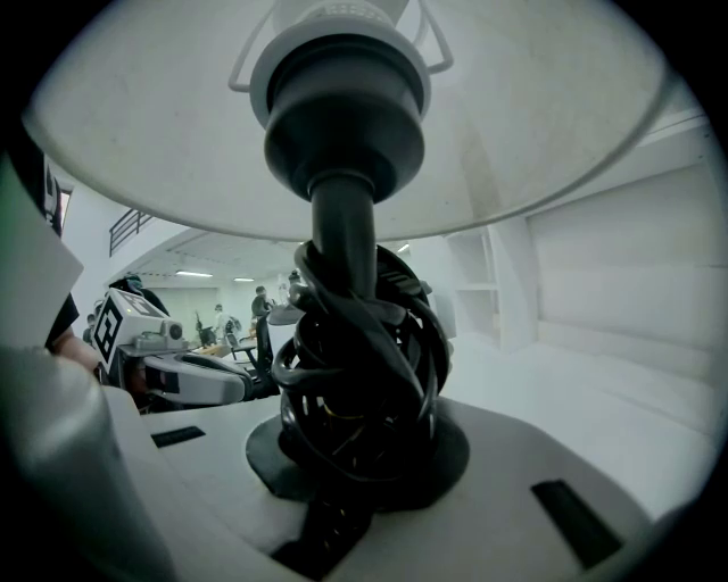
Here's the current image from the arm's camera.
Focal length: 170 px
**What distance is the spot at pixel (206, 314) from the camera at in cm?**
approximately 325.0cm

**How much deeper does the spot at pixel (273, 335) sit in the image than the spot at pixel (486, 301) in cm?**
approximately 19.6cm

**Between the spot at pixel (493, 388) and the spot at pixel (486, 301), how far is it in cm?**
approximately 53.2cm

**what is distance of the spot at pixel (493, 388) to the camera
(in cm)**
approximately 37.1cm

